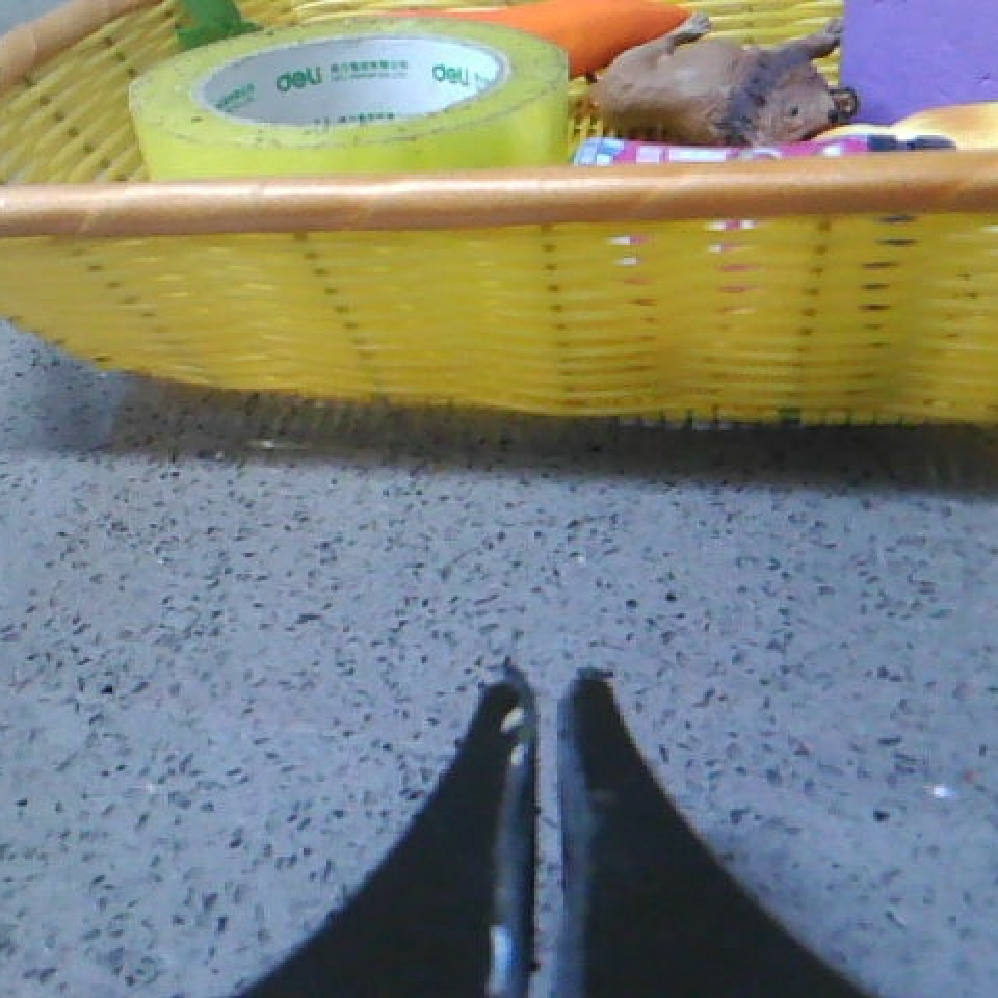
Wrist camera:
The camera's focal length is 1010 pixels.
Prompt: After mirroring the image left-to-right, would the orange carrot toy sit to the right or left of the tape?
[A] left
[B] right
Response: A

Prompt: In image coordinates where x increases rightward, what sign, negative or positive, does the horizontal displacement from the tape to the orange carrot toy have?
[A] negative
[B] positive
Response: B

